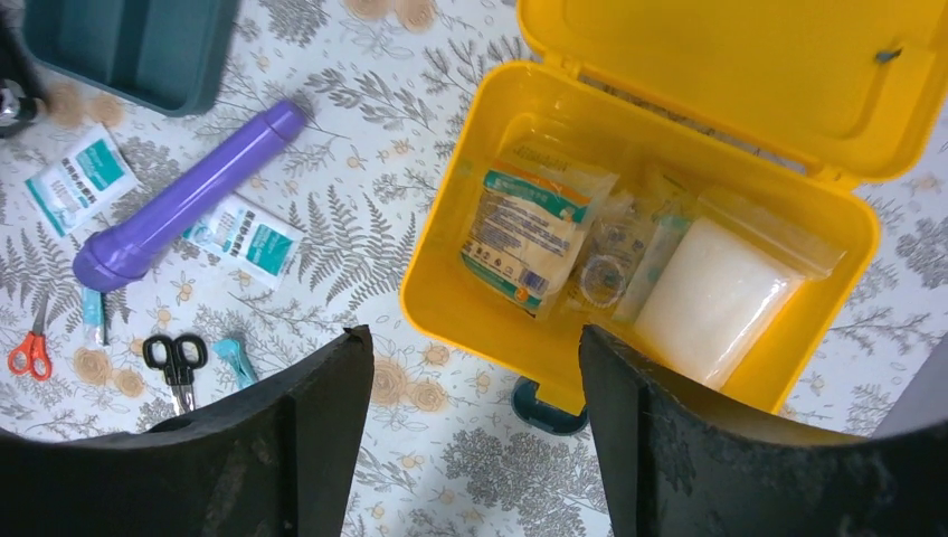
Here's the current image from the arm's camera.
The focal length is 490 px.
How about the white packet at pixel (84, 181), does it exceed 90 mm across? no
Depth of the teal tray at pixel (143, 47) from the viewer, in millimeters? 395 mm or so.
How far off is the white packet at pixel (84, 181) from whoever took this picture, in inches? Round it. Its depth is about 17 in.
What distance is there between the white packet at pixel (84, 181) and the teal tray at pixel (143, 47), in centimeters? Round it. Roughly 13 cm in a straight line.
